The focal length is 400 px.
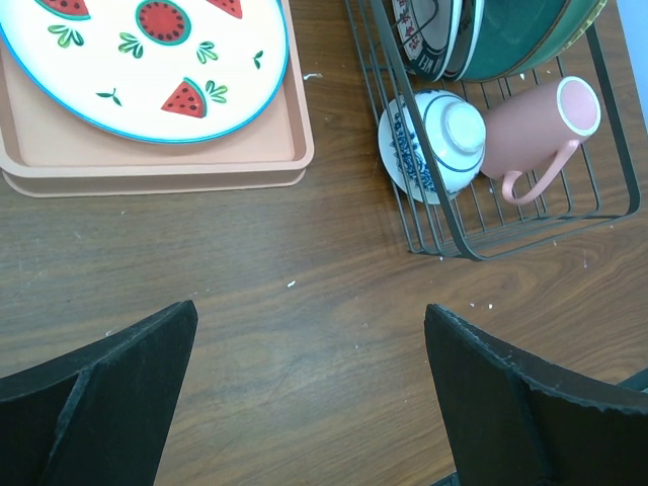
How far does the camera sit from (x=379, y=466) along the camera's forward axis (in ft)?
1.218

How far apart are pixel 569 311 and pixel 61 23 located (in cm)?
60.3

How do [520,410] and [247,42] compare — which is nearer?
[520,410]

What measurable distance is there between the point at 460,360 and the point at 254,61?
31.5 centimetres

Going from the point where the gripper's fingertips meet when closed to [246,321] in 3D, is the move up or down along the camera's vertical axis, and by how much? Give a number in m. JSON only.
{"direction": "down", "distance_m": 0.040}

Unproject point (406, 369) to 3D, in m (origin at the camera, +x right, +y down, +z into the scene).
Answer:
(0.076, 0.123, 0.396)

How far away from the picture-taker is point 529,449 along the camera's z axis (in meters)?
0.073

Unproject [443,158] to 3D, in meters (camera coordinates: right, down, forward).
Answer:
(0.104, -0.080, 0.361)

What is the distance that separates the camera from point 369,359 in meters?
0.380

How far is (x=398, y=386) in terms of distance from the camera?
39.0cm

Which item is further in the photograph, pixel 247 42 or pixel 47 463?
pixel 247 42

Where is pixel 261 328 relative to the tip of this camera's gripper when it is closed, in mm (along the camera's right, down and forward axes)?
(-52, 47, 194)

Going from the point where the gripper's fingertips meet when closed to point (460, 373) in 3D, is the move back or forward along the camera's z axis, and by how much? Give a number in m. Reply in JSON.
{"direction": "back", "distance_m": 0.039}

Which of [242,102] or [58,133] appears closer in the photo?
[58,133]

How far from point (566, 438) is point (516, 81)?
561 mm

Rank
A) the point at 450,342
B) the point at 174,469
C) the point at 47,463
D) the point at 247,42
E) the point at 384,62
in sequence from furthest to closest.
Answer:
1. the point at 384,62
2. the point at 247,42
3. the point at 174,469
4. the point at 450,342
5. the point at 47,463

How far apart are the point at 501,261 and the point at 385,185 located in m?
0.176

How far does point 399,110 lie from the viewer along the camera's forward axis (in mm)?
363

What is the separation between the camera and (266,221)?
1.166 feet

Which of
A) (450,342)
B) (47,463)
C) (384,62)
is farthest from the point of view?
(384,62)

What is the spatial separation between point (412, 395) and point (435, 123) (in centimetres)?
26.3

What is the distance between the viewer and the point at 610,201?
57.0 centimetres

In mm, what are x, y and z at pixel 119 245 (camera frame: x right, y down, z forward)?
(-164, -1, 305)

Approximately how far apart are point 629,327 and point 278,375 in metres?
0.514

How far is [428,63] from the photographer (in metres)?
0.377

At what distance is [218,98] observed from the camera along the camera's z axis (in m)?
0.322

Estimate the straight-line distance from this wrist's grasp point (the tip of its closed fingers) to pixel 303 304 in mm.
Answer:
215
